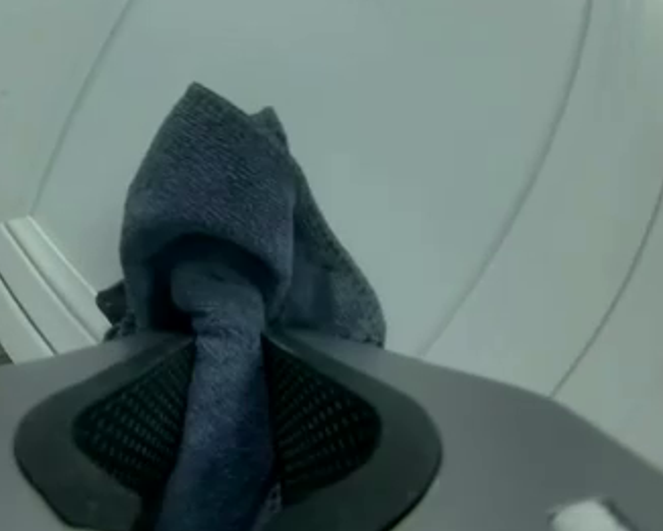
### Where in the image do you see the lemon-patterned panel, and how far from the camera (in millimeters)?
I can't answer that: there isn't a lemon-patterned panel in the photo.

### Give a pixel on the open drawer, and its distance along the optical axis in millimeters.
I don't see the open drawer anywhere in the frame.

